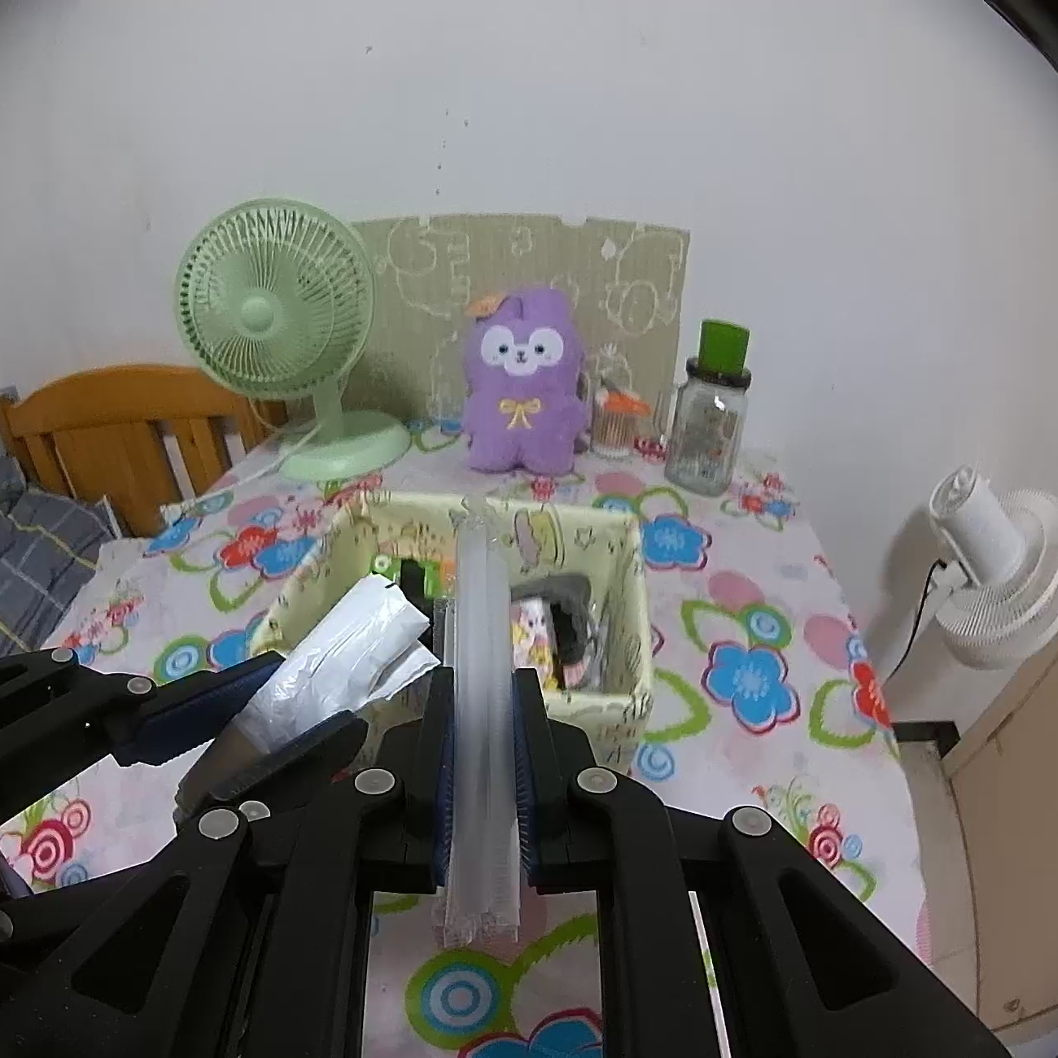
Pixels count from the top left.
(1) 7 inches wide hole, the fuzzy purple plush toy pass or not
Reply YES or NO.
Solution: YES
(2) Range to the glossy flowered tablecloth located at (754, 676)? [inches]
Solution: 12.6 inches
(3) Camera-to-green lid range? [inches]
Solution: 16.7 inches
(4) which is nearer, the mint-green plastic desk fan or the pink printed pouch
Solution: The pink printed pouch
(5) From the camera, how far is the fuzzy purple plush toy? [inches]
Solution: 20.0 inches
